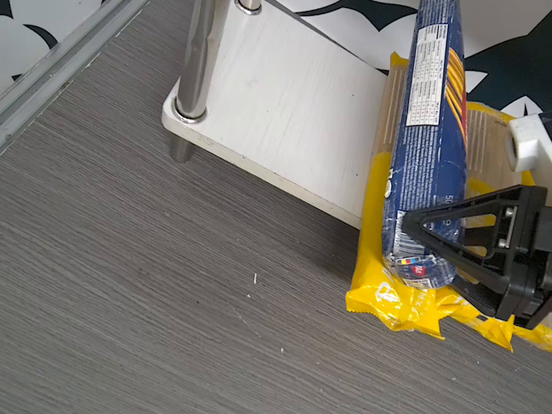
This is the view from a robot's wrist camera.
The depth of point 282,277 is 37.6 cm.
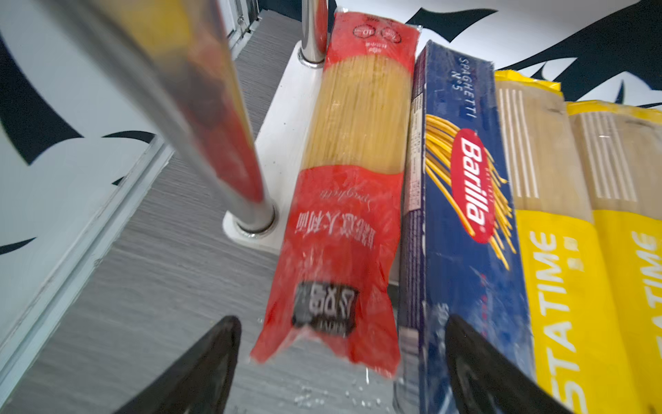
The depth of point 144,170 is 27.7 cm.
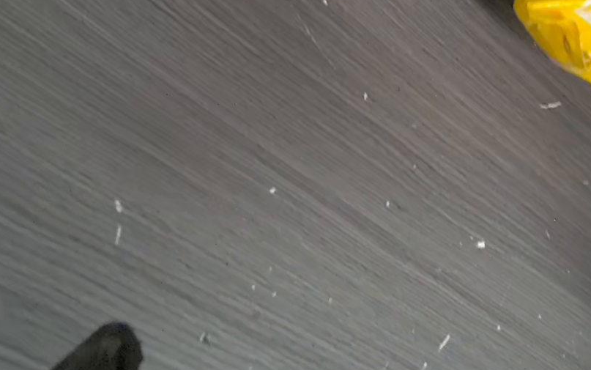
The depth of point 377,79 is 28.0 cm.
